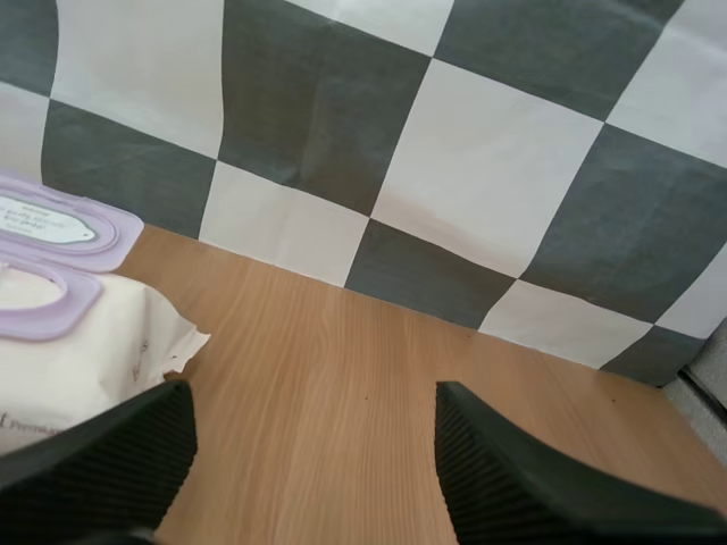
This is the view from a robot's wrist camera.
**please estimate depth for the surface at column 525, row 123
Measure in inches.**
14.2 in.

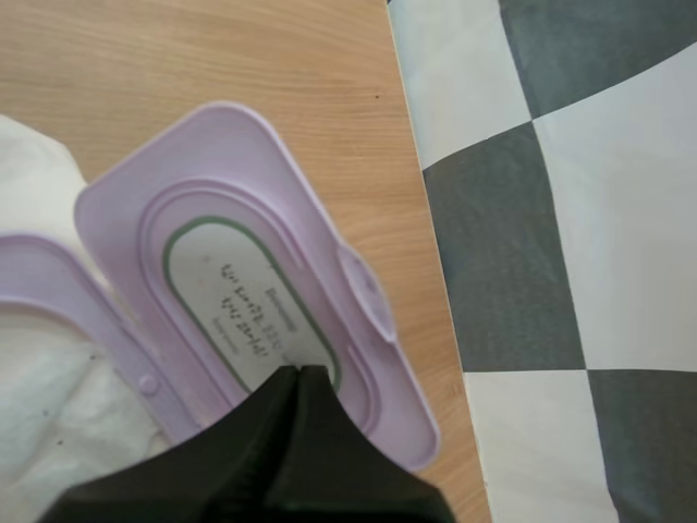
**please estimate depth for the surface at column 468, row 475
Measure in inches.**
11.4 in.

